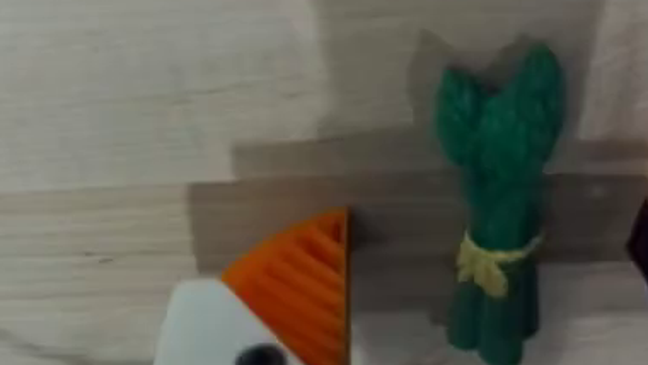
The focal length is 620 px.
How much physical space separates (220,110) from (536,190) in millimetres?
74

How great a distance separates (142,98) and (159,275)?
4.8 cm

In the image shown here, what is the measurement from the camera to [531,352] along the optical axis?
17.1 cm

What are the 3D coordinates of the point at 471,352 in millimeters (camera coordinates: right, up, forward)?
(42, -48, 171)

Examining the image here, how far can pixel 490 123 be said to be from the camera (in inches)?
5.13

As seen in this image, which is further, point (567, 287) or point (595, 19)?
point (567, 287)

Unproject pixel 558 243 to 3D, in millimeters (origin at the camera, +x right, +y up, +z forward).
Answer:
(60, -15, 155)

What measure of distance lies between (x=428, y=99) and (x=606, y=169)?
0.047m

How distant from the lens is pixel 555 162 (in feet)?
0.477

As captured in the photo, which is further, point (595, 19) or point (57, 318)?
point (57, 318)

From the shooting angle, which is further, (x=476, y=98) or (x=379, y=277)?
(x=379, y=277)

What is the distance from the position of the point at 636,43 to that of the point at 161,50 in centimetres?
10.1

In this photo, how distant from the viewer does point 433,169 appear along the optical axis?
0.147 m

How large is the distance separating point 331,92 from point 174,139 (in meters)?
0.038

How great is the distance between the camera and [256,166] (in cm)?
14.7

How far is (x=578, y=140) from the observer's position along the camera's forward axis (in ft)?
0.470

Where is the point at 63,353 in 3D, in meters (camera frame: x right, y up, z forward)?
(-0.073, -0.048, 0.173)

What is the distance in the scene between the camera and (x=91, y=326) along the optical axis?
0.169 metres

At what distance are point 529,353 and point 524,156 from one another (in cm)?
6.9

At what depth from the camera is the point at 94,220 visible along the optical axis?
154mm

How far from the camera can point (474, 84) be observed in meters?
0.133
